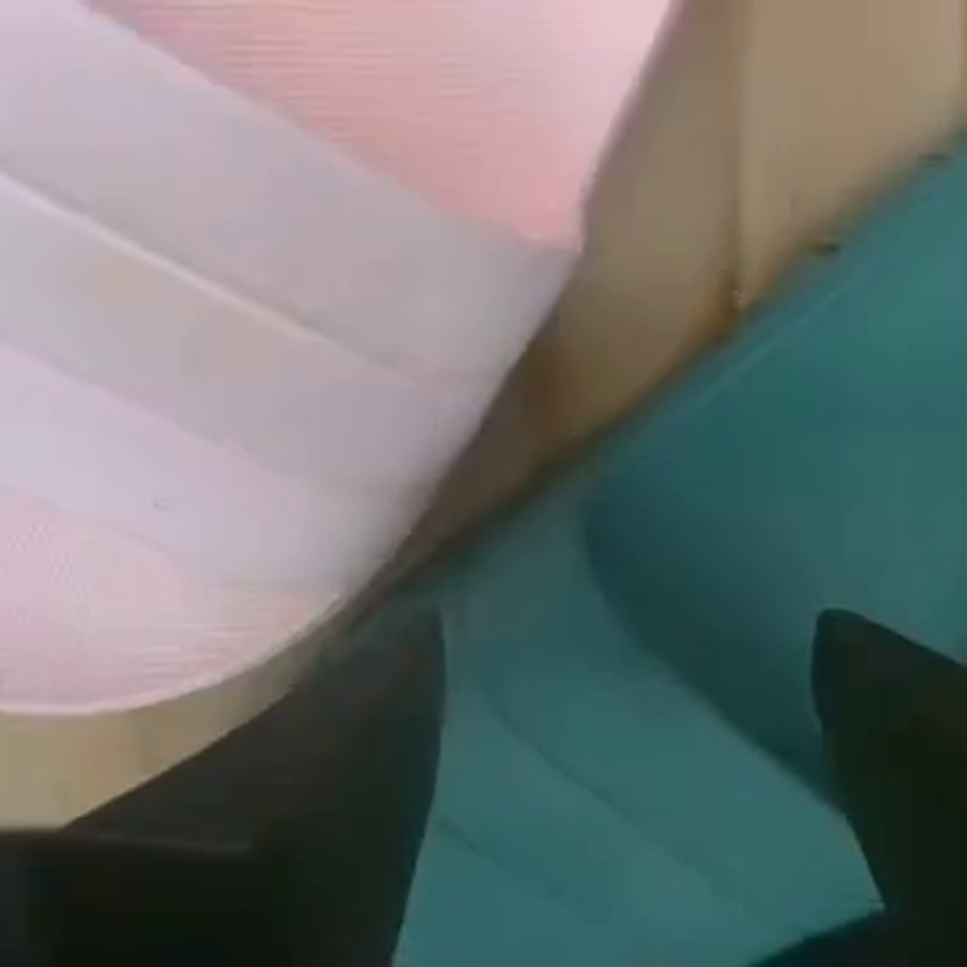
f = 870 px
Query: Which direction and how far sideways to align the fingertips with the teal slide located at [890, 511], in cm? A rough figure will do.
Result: About 6 centimeters to the right.
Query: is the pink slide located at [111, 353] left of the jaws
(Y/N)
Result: Y.
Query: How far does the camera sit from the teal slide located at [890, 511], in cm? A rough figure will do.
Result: I'd say 18 centimeters.
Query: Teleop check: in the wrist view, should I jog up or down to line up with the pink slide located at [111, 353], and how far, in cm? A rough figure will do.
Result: Just 3 centimeters up.
